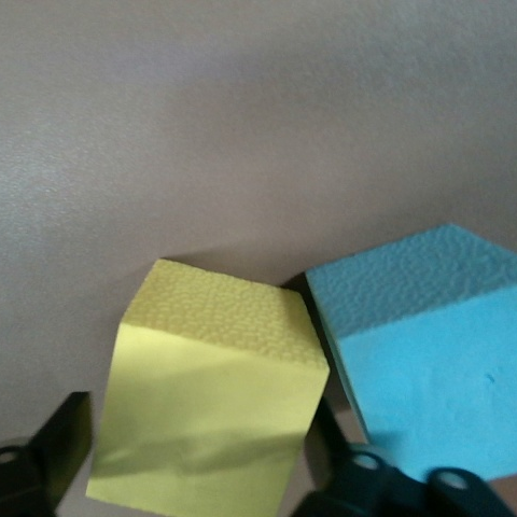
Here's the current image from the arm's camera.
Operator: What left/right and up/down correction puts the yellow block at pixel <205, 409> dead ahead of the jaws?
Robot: 5 mm to the right; 25 mm up
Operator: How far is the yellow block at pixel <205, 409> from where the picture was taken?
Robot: 118 mm
